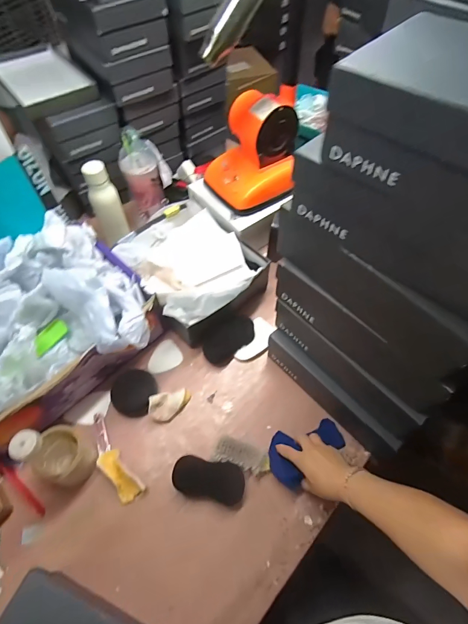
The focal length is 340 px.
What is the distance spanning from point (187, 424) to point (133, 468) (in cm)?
12.5

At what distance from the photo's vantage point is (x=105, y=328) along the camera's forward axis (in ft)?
1.922

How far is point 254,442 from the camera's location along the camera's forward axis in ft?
2.130

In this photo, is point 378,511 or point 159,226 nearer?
point 378,511

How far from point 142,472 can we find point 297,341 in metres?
0.382

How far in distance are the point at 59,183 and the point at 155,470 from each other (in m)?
0.867

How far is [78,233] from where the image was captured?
2.341ft

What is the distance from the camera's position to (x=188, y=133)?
102.1 cm

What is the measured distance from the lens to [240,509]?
600mm

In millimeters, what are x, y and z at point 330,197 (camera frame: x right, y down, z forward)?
(114, -136, 401)

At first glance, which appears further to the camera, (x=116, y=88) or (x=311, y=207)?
(x=116, y=88)

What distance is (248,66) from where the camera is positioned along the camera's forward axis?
5.263ft

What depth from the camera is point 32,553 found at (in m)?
0.573

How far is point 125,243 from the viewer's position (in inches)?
32.92

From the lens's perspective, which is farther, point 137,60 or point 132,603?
point 137,60

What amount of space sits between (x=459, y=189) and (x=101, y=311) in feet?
1.749

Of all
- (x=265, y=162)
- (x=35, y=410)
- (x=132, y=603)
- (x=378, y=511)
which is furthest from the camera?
(x=265, y=162)

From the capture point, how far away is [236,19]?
57.2 cm

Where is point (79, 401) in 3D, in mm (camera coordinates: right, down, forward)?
(-322, 187, 708)

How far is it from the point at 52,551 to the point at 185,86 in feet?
3.505

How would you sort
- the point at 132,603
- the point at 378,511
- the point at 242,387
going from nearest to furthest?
the point at 378,511, the point at 132,603, the point at 242,387

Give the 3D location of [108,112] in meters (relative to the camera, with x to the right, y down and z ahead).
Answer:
(-0.308, -0.490, 0.832)

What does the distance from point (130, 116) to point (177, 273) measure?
0.409 meters
